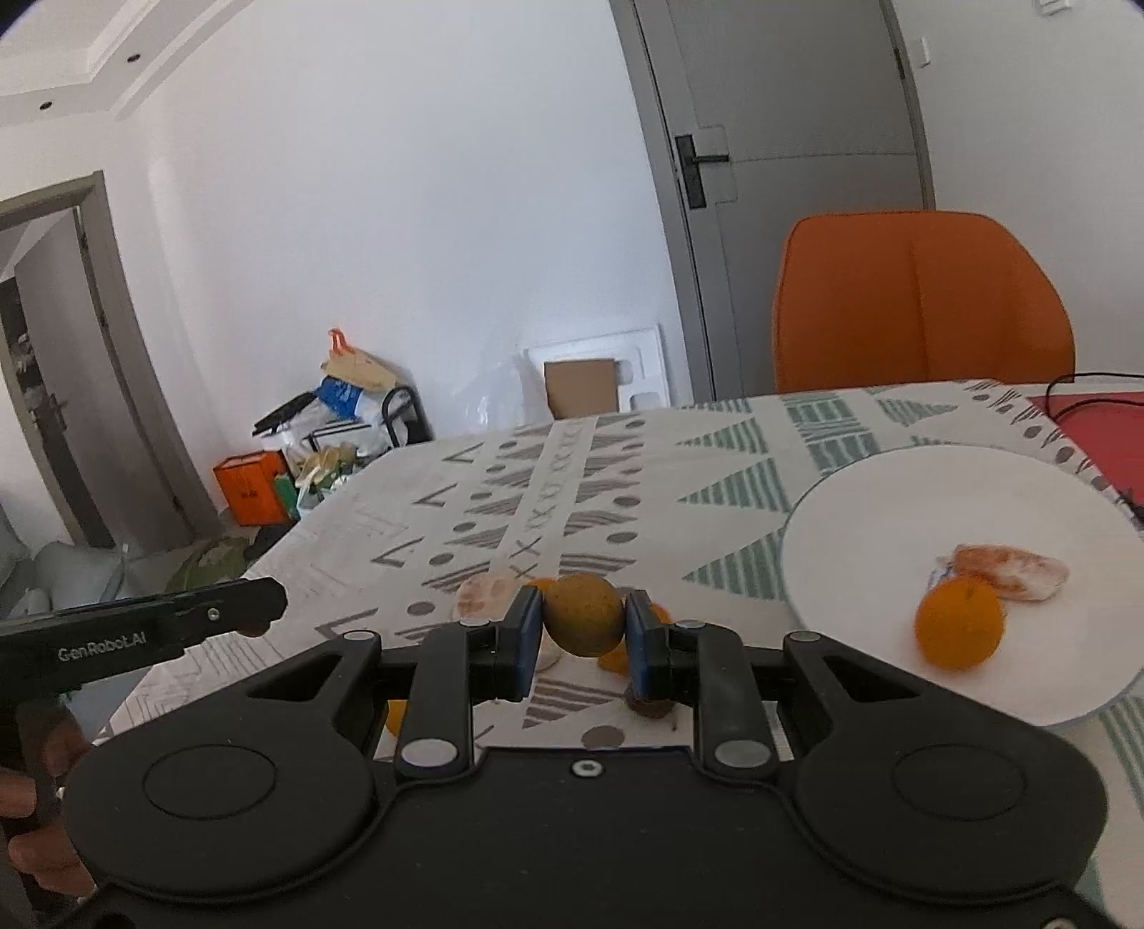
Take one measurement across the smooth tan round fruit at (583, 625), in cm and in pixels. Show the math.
True span ≈ 2.0 cm
Edges: (583, 574), (583, 656)
Span in pixels = 656 - 574 = 82 px
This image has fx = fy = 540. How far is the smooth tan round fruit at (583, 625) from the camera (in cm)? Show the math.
Depth = focal length · true span / span in pixels = 540 · 2.0 / 82 = 13.2 cm
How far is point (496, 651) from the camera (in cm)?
9.7
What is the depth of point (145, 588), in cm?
192.7
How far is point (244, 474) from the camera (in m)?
2.102
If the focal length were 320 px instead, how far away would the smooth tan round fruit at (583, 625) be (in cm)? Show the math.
Depth = focal length · true span / span in pixels = 320 · 2.0 / 82 = 7.8 cm
